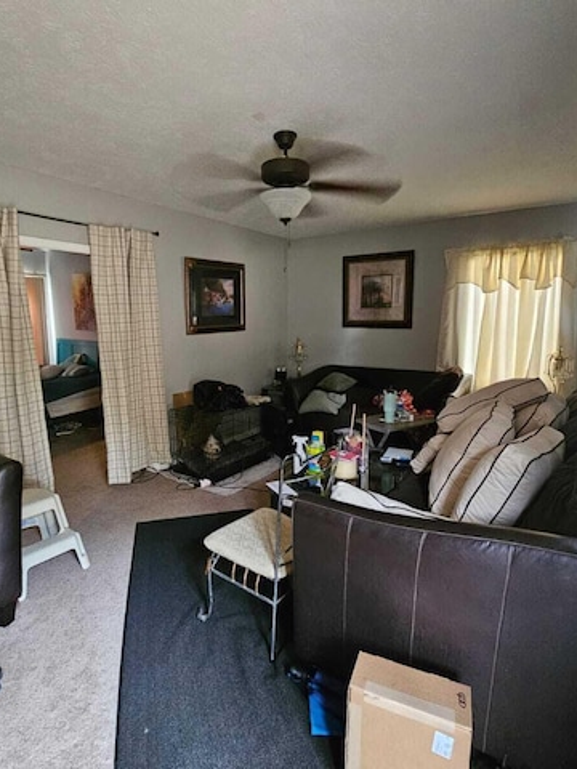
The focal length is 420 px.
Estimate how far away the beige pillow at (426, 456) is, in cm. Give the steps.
Edges: (445, 433), (413, 472)
True size ≈ 30.5 cm
Size in pixels = √((445 - 413)² + (472 - 433)²) = 50 px
Distance from the camera = focal length · true size / size in pixels = 420 · 30.5 / 50 = 256.2 cm
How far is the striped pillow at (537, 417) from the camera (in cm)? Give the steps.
Edges: (514, 421), (567, 408)
True size ≈ 30.7 cm
Size in pixels = √((567 - 514)² + (421 - 408)²) = 55 px
Distance from the camera = focal length · true size / size in pixels = 420 · 30.7 / 55 = 234.4 cm
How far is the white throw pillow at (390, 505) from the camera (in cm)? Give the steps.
Edges: (334, 483), (440, 518)
True size ≈ 38.5 cm
Size in pixels = √((440 - 334)² + (518 - 483)²) = 112 px
Distance from the camera = focal length · true size / size in pixels = 420 · 38.5 / 112 = 144.4 cm
